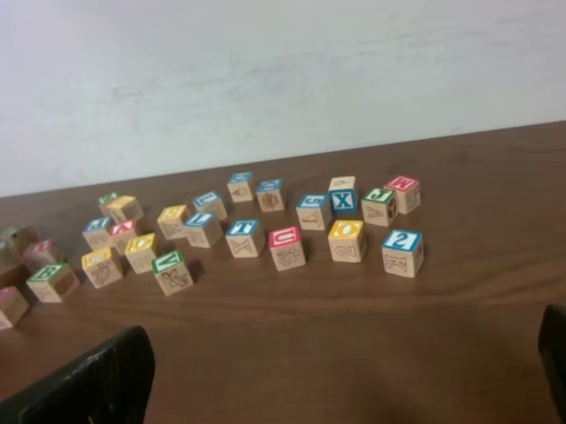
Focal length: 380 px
Which side of the small green-lettered wooden cube at (170, 271) are the jaws on in the picture, left or right?

right

Which side of the jaws is the yellow-faced cube at (103, 266) on in the picture, left or right?

left

